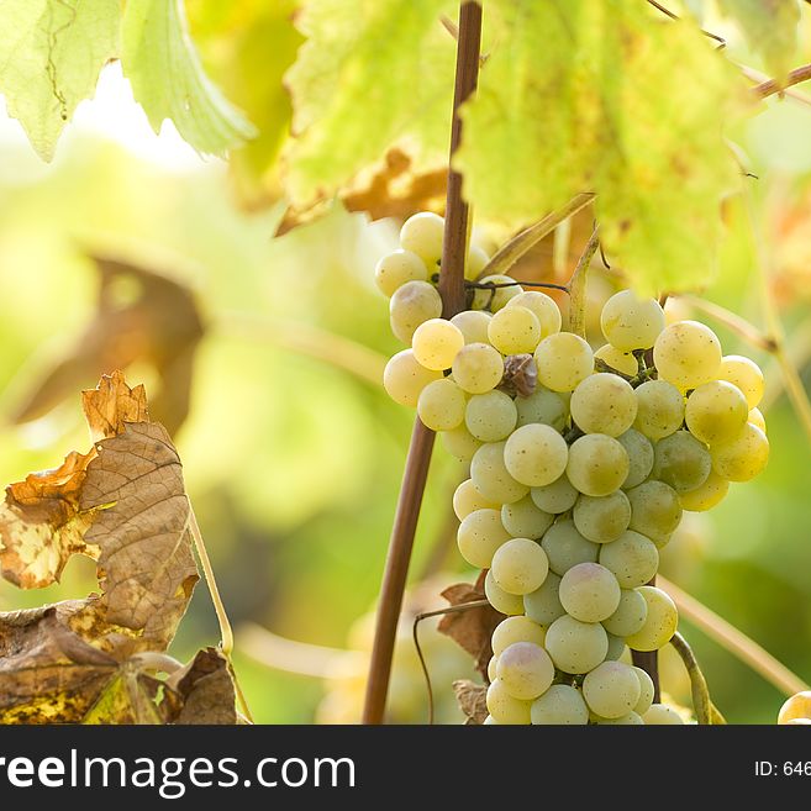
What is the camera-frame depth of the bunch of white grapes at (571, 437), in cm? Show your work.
Opposite edges: (501, 270), (501, 722)
Real span parallel to the image plane ≈ 13.1 cm
Apparent span = 722 - 270 = 452 px
Focal length ≈ 3150 px
Distance = focal length · real span / apparent span = 3150 · 13.1 / 452 = 91.3 cm
